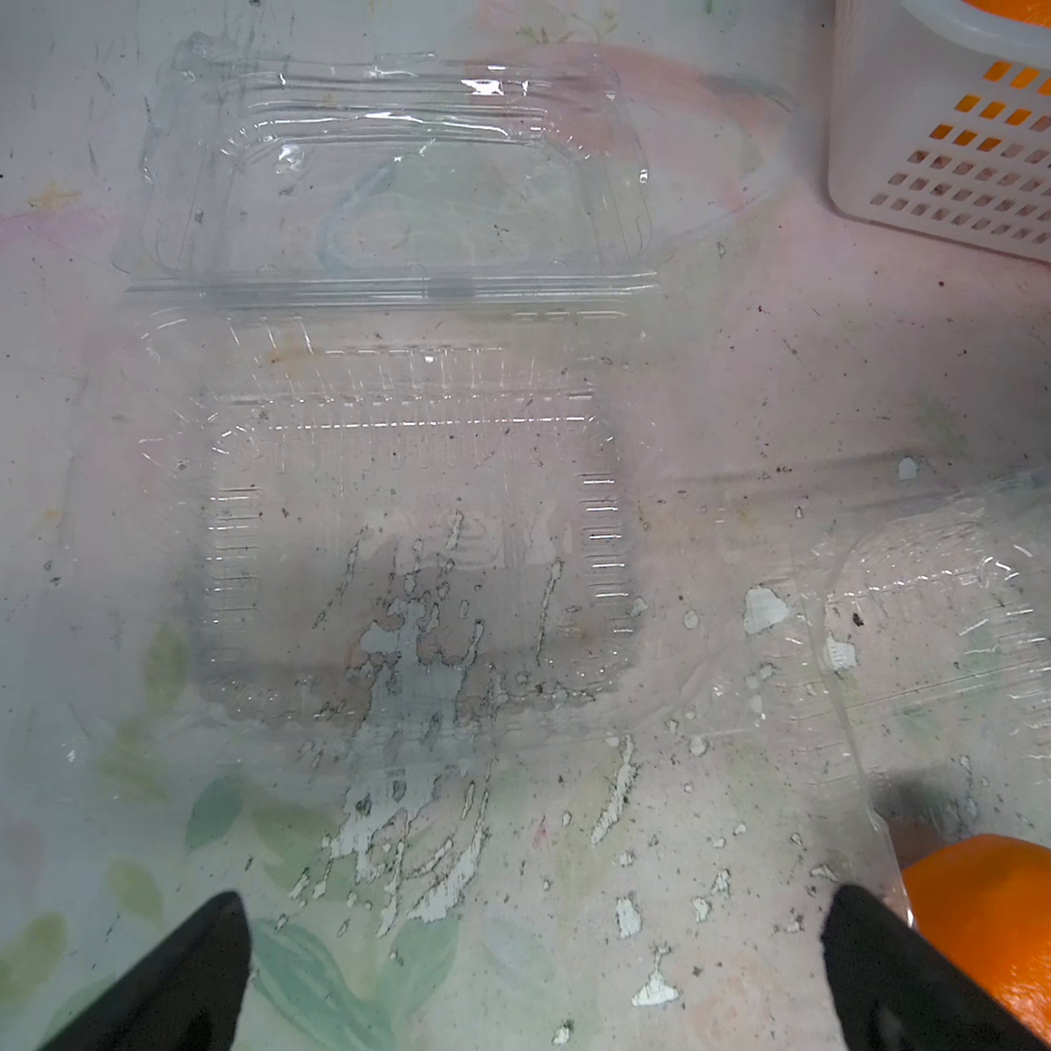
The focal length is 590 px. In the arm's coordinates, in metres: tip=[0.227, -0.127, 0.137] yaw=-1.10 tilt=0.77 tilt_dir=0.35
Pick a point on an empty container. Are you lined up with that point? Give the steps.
Empty container: at (405, 509)
Going straight down, the gripper lands at: (496, 814)
Gap right in the picture ≈ -0.040 m
Gap up in the picture ≈ 0.111 m
Picture right, in the arm's axes = (cos(yaw), sin(yaw)) = (cos(-1.10), sin(-1.10)) = (0.454, -0.891)
Picture up, in the arm's axes = (-sin(yaw), cos(yaw)) = (0.891, 0.454)
Move = gap right × picture right + gap up × picture up = -0.040 × (0.454, -0.891) + 0.111 × (0.891, 0.454) = (0.081, 0.086) m
Goal = tip + move = (0.227, -0.127) + (0.081, 0.086) = (0.308, -0.041) m
Distance to move = √(0.081² + 0.086²) = 0.118 m
Lined up (within 0.02 m)? 0.118 ≥ 0.02, so no
